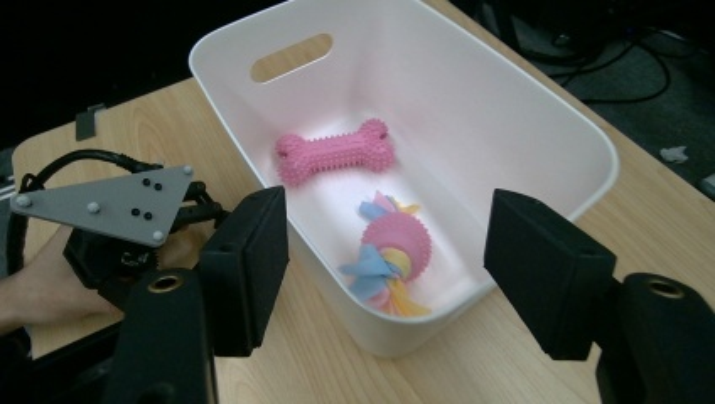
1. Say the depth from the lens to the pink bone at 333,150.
35.6 cm
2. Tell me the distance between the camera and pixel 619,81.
135.6 cm
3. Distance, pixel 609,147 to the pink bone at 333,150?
22.5 cm
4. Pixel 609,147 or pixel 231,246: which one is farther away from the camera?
pixel 609,147
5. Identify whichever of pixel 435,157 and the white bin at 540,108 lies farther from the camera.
pixel 435,157
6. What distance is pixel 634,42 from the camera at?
146.9 cm
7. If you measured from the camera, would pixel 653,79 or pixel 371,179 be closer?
pixel 371,179
